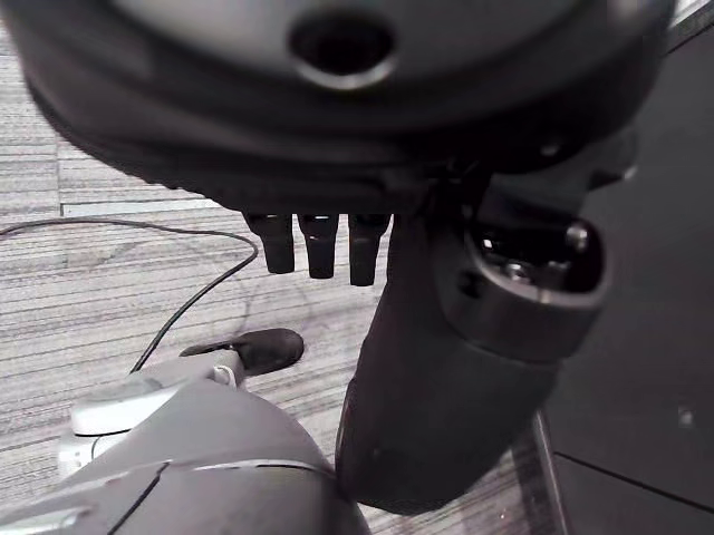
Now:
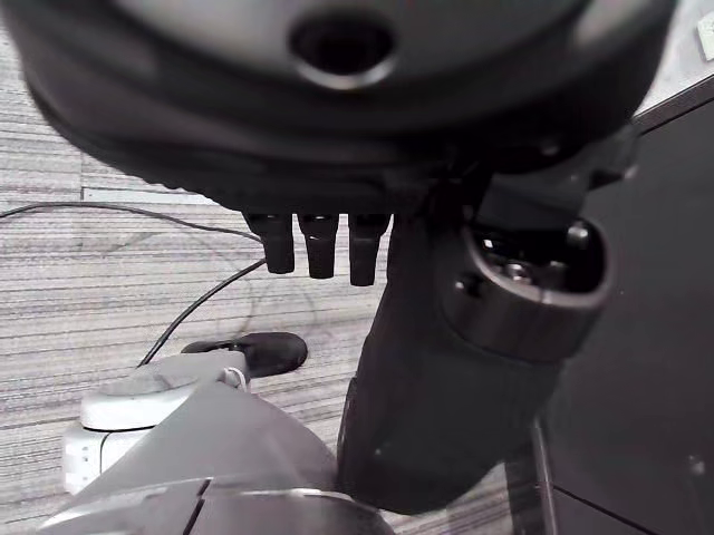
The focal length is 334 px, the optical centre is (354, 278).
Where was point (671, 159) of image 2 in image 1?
[694, 180]
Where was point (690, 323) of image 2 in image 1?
[694, 344]
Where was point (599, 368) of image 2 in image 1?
[600, 379]
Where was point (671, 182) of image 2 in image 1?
[692, 202]
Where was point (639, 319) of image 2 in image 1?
[645, 335]
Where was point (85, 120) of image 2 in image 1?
on the gripper
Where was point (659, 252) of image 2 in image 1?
[673, 271]
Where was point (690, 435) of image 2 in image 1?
[681, 453]
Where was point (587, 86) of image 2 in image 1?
on the gripper
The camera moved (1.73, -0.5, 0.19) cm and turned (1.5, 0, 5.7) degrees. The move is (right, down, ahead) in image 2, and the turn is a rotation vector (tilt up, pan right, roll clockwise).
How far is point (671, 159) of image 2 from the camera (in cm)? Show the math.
Same point in image 1: (694, 180)
Lens distortion: small
Corrected for the turn = (694, 180) rotated by (-1.5, 0, -5.7) degrees = (680, 157)
Parallax in x = 680 - 671 = 9 px, too small to triangulate
Estimated depth ~ 48.0 cm
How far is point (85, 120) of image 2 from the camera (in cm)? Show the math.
Same point in image 1: it moves with the camera, so can't triangulate
Estimated depth ~ 4.4 cm
